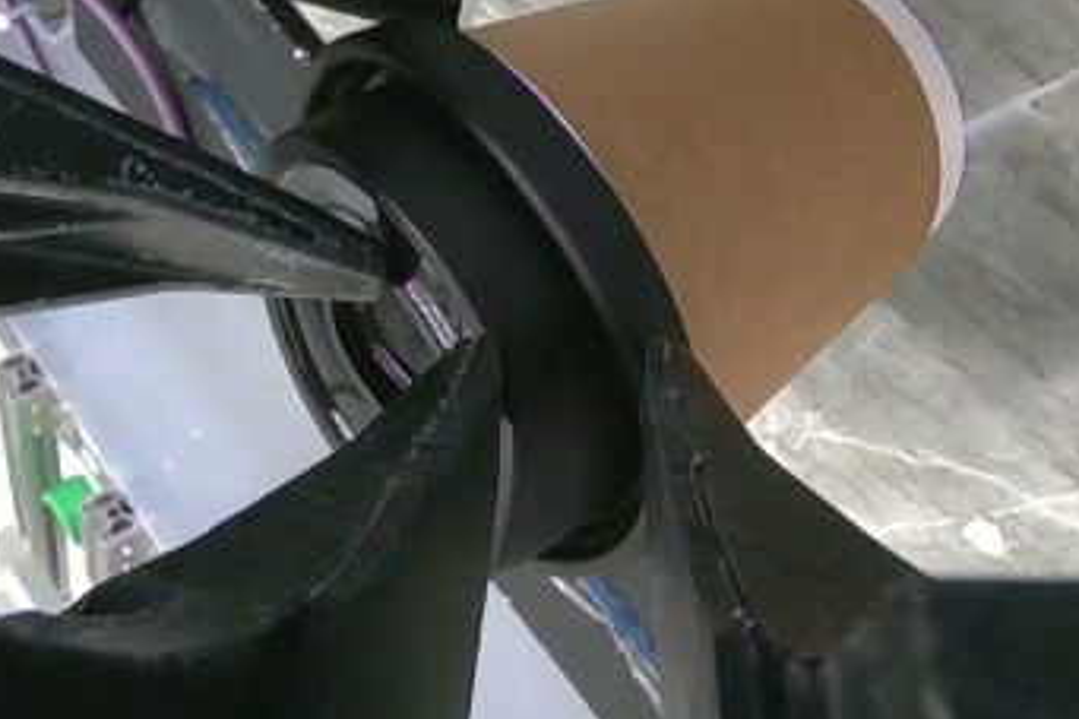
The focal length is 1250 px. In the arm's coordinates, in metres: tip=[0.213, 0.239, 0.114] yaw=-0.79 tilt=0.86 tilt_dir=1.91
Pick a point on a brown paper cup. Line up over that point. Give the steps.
Brown paper cup: pixel (767, 109)
Where the gripper would land: (618, 340)
Error right in the picture: about -0.016 m, after correcting for the viewing angle (in raw pixels, the point is right of the landing spot)
Error up in the picture: about 0.011 m
Picture right, in the arm's axes = (cos(yaw), sin(yaw)) = (cos(-0.79), sin(-0.79)) = (0.704, -0.710)
Picture up, in the arm's axes = (-sin(yaw), cos(yaw)) = (0.710, 0.704)
Move = error right * picture right + error up * picture up = -0.016 * (0.704, -0.710) + 0.011 * (0.710, 0.704) = (-0.003, 0.019) m
Goal = tip + move = (0.213, 0.239) + (-0.003, 0.019) = (0.210, 0.258) m
Distance to move = sqrt((-0.003)^2 + 0.019^2) = 0.019 m
Already lined up (within 0.02 m)? 0.019 < 0.02, so yes
